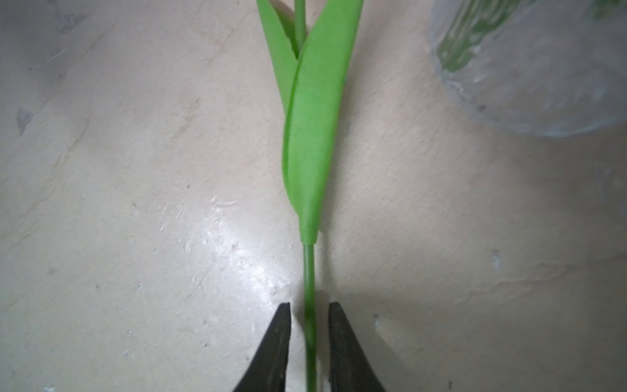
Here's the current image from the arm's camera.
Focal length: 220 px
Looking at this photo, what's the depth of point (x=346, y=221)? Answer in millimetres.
~99 mm
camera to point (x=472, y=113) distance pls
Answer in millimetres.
~90 mm
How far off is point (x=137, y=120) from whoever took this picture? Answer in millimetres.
~130 mm
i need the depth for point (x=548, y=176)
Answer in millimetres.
~83 mm
